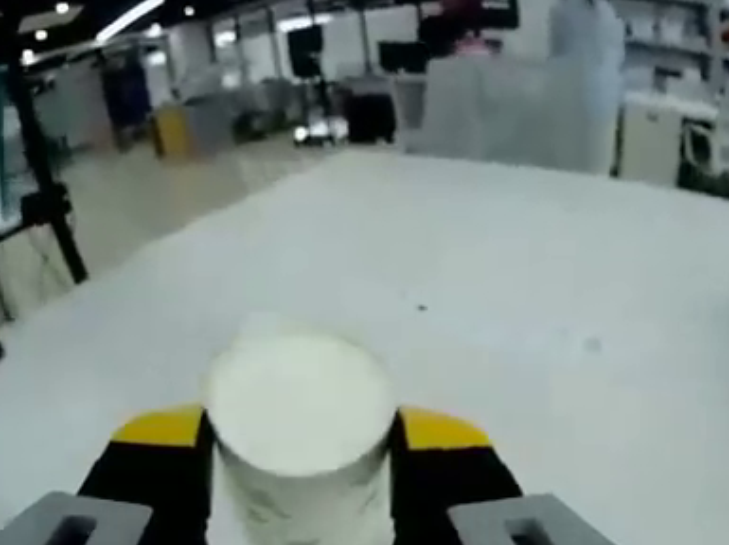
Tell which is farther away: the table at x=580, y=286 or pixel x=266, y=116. pixel x=266, y=116
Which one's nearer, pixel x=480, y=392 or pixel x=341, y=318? pixel x=480, y=392
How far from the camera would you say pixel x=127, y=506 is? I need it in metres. about 0.056m
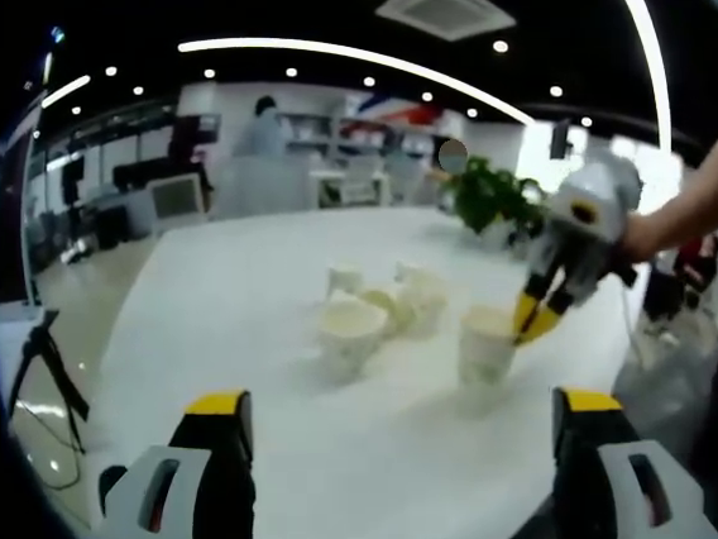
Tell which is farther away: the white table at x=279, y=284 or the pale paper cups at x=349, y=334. the white table
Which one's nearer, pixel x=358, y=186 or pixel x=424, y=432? pixel x=424, y=432
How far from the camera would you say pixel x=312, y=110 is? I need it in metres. about 4.446m
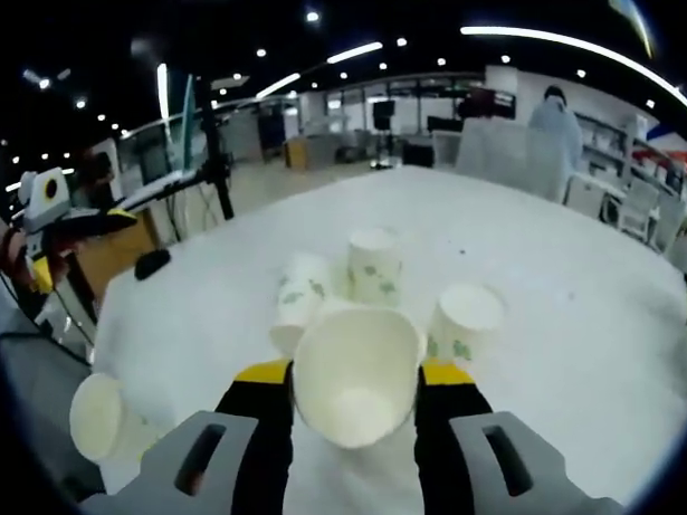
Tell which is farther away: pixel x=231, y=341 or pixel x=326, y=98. pixel x=326, y=98
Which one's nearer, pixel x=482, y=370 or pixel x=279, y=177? pixel x=482, y=370
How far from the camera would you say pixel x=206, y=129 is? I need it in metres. about 0.522m
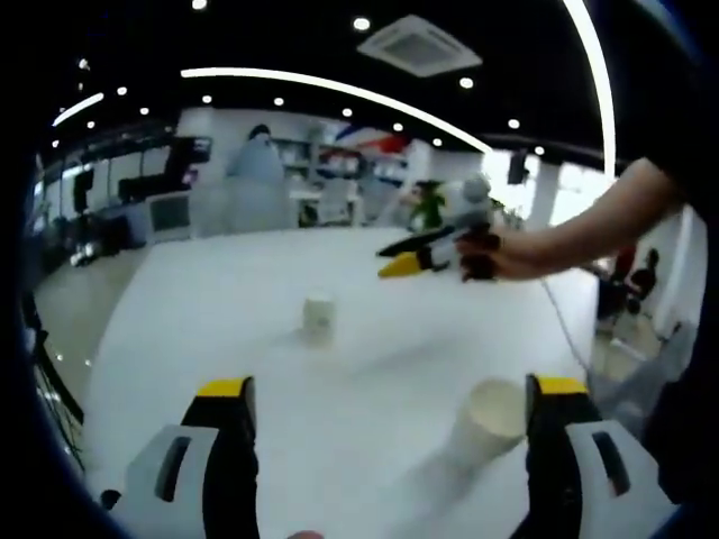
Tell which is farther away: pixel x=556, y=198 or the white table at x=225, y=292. pixel x=556, y=198
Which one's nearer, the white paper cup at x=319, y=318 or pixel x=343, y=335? the white paper cup at x=319, y=318
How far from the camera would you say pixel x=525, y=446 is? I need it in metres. about 0.215m
